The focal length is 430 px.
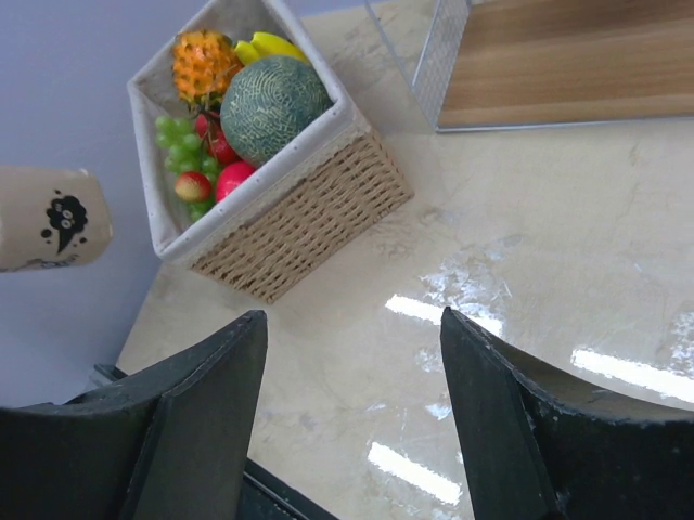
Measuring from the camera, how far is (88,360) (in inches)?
27.72

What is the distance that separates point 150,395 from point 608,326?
39.9 cm

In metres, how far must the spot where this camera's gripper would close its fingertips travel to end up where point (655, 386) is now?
0.323

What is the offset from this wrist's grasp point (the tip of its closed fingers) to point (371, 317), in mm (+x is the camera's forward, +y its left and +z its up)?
(347, -20, -42)

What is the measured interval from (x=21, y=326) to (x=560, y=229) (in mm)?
733

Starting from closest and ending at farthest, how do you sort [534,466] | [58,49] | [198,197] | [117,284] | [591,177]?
[534,466] < [591,177] < [198,197] < [58,49] < [117,284]

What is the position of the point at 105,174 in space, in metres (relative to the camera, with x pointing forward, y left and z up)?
(0.665, 0.393, 0.144)

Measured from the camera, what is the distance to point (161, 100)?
63.3cm

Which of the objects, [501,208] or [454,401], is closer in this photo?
[454,401]

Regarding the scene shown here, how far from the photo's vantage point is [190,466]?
0.082 metres

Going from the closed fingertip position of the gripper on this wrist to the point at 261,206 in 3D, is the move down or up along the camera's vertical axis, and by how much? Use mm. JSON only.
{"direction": "up", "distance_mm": 79}

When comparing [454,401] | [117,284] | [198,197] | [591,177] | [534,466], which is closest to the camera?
[534,466]

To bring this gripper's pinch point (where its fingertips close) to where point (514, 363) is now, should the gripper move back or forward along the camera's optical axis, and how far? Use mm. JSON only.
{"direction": "back", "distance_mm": 55}

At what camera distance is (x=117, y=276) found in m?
0.713

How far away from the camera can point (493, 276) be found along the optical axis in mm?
441

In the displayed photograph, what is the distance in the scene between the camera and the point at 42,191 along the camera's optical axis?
0.419 meters

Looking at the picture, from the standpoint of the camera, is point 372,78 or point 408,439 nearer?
point 408,439

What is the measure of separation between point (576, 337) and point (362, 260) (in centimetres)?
25.1

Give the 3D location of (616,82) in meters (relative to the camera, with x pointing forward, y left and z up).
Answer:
(0.433, -0.268, 0.189)

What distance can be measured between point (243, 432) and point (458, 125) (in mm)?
477

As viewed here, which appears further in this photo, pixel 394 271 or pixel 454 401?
pixel 394 271

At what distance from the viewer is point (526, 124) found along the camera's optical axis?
47.5 cm

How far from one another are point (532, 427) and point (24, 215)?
48.7 centimetres

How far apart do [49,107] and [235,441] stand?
677mm

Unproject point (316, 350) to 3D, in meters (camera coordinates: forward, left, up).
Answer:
(0.519, 0.048, -0.102)

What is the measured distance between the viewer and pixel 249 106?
404 mm

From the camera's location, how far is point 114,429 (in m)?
0.057
